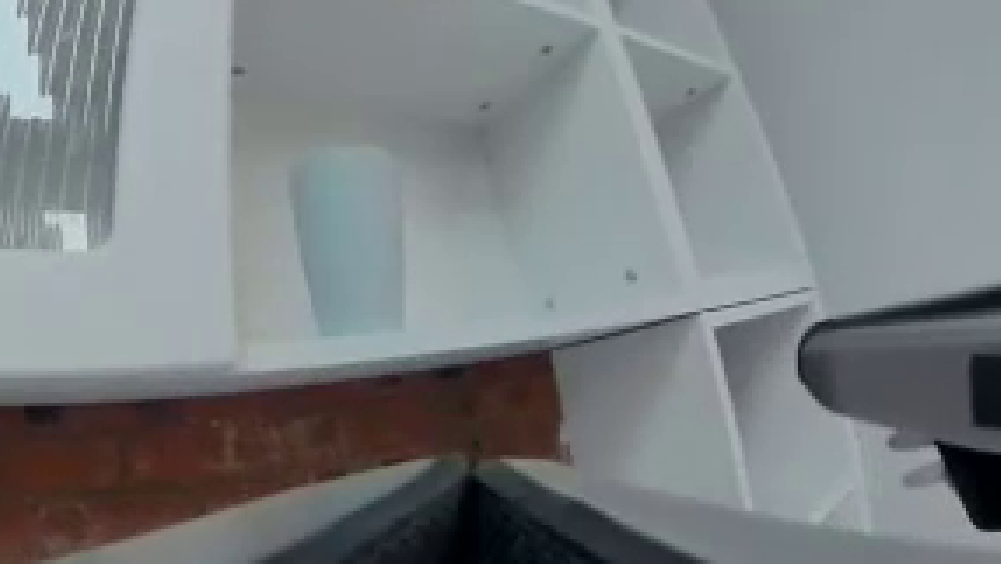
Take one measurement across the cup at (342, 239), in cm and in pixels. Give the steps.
Actual size ≈ 6.8 cm
Edge pixels: (298, 243), (403, 235)
Size in the image = sqrt((403 - 298)^2 + (243 - 235)^2) = 105 px
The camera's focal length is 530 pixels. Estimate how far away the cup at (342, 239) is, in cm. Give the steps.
Distance = focal length * actual size / size in the image = 530 * 6.8 / 105 = 34.3 cm
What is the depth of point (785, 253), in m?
0.645
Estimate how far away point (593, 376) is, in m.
0.584
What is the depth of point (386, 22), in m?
0.490
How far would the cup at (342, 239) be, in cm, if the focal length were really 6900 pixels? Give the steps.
Distance = focal length * actual size / size in the image = 6900 * 6.8 / 105 = 446.9 cm
